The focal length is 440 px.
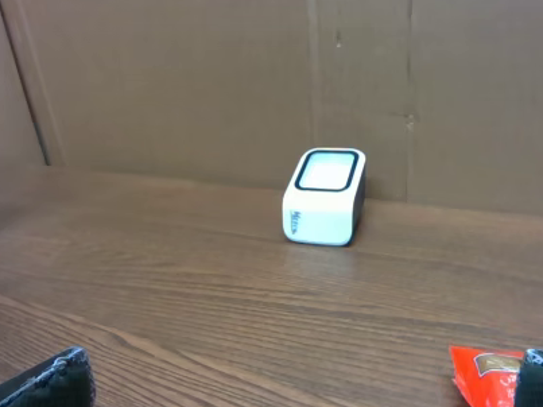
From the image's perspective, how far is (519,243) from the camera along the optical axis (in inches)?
19.45

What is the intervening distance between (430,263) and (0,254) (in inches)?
22.24

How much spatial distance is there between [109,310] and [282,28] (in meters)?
0.450

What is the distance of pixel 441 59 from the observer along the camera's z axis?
550mm

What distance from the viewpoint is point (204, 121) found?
787mm

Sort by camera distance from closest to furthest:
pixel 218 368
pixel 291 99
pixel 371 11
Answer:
pixel 218 368 → pixel 371 11 → pixel 291 99

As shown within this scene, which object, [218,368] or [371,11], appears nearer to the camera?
[218,368]

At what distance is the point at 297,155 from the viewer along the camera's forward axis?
714 mm

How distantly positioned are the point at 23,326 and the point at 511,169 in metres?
0.597

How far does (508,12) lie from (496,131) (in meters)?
0.140

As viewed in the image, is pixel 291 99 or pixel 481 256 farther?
pixel 291 99

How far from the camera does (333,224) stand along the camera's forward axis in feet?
1.732

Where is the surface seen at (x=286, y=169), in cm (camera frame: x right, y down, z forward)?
(2.7, -5.7, 73.4)

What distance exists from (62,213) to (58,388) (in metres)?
0.718

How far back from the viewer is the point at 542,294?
0.402 m

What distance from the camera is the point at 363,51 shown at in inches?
23.52

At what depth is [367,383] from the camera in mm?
330

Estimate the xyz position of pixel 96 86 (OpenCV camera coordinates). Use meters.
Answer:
(-0.345, -0.231, 0.896)

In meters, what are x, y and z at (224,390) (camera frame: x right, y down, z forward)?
(-0.036, 0.147, 0.343)

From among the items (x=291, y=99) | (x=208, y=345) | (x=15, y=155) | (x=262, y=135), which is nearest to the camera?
(x=208, y=345)

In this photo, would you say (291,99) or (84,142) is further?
(84,142)

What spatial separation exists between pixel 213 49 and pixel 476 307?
21.84 inches

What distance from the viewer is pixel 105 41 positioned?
836 millimetres
